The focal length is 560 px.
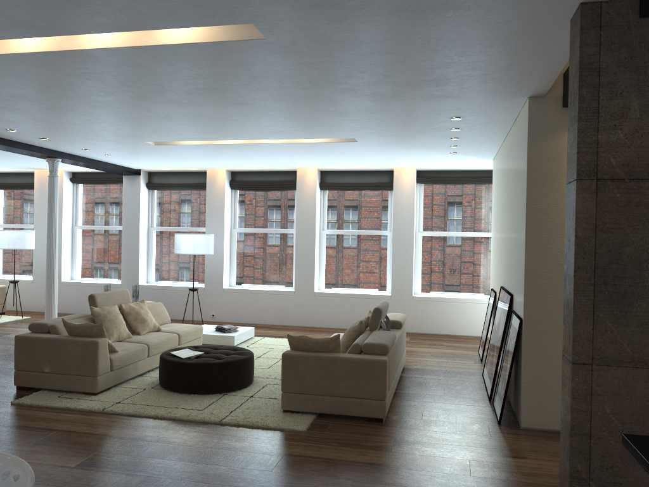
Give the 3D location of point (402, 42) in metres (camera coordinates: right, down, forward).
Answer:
(0.52, -1.34, 3.75)

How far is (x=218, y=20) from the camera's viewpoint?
343cm

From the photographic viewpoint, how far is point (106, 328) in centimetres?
666

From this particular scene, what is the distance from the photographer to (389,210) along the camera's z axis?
10692 millimetres

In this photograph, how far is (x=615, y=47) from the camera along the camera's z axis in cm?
303

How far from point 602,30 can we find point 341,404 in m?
3.67

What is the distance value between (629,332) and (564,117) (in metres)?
2.60

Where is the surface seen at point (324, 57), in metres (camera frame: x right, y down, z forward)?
(0.00, -1.35, 4.09)

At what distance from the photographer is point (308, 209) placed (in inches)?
420

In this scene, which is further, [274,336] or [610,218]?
[274,336]

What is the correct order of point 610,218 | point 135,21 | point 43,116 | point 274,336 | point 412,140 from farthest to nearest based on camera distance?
point 274,336, point 412,140, point 43,116, point 135,21, point 610,218

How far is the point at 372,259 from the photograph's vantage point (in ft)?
35.2

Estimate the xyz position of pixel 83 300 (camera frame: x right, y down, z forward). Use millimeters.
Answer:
(-5018, 1180, 11695)

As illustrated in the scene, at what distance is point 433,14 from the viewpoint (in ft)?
10.8

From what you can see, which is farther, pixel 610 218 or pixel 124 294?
pixel 124 294

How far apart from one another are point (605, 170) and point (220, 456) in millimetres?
3323

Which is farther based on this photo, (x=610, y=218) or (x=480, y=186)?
(x=480, y=186)

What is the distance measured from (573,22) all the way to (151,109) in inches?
165

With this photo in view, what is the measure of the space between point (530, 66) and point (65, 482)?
4.42 m

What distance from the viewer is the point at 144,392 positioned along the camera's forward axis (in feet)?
19.5

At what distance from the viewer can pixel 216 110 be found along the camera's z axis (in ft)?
19.2

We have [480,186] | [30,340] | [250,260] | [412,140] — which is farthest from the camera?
[250,260]

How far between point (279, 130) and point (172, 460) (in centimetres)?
409
